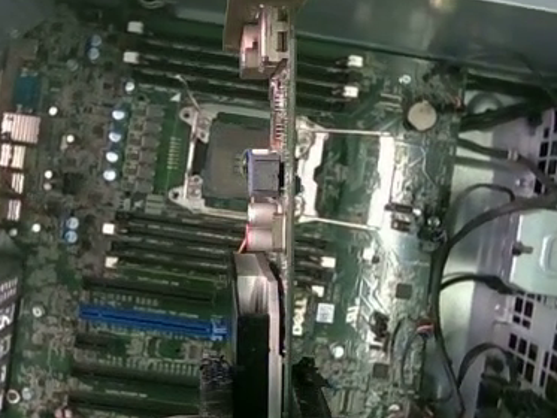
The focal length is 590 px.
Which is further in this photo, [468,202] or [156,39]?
[468,202]

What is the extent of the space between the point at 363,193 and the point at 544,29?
0.157 meters

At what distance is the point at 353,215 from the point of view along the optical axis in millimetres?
414

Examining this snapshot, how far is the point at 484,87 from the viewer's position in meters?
0.432

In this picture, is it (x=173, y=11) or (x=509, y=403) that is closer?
(x=509, y=403)

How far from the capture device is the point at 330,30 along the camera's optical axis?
37.9cm

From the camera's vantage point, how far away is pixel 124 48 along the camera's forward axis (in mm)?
390

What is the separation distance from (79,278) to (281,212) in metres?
0.287

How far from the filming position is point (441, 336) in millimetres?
413

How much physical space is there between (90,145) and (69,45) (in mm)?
69

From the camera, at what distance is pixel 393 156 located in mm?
366

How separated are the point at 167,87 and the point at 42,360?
0.682 feet

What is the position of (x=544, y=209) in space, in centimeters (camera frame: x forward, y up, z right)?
(34.6, 0.0, 15.1)

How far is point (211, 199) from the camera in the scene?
40.2 centimetres

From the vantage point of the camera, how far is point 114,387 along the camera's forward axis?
1.318ft

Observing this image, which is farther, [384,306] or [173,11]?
[384,306]

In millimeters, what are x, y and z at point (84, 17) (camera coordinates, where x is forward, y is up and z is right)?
(389, 131, -132)

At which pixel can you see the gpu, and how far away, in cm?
(260, 333), 13.8 cm
